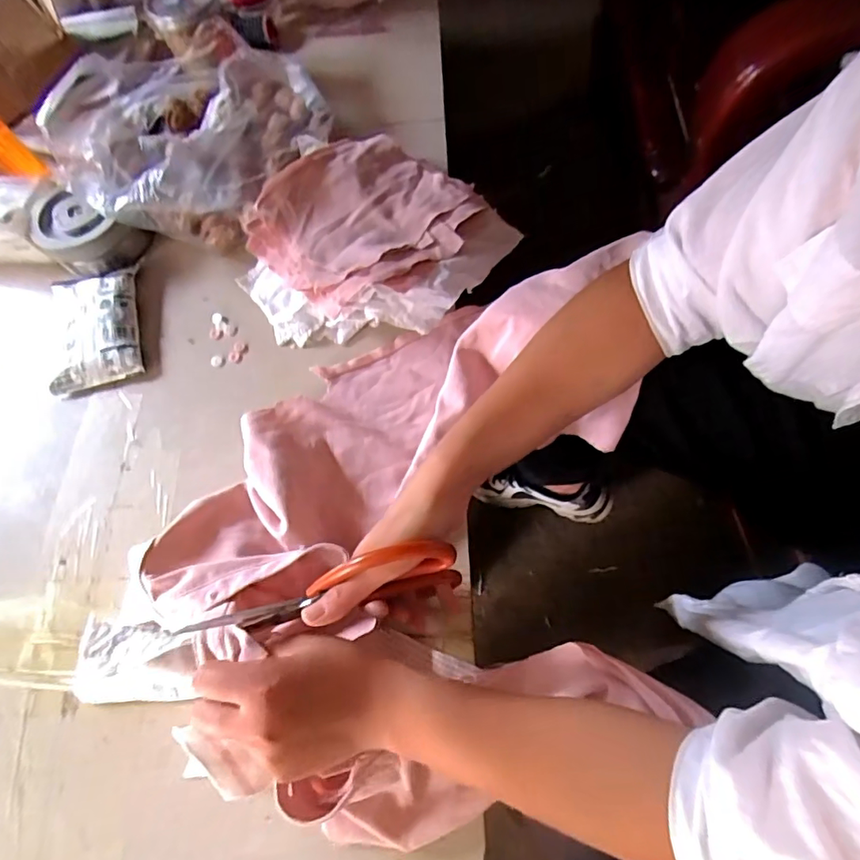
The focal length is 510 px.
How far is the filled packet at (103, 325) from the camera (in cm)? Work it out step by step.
Opposite edges: (95, 276), (95, 392)
True size ≈ 12.5 cm
Size in pixels = 392 - 276 = 116 px
Depth = focal length · true size / size in pixels = 510 · 12.5 / 116 = 55.0 cm
